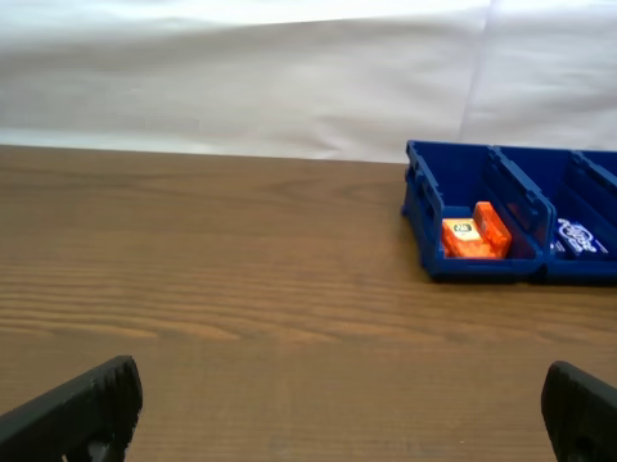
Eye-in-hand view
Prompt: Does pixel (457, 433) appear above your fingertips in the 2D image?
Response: No

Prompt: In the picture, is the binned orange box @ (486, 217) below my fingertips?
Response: No

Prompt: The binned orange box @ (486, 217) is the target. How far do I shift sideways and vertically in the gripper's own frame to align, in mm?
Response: 132mm to the right / 97mm down

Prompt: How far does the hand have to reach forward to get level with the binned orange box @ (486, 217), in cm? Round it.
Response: Approx. 31cm

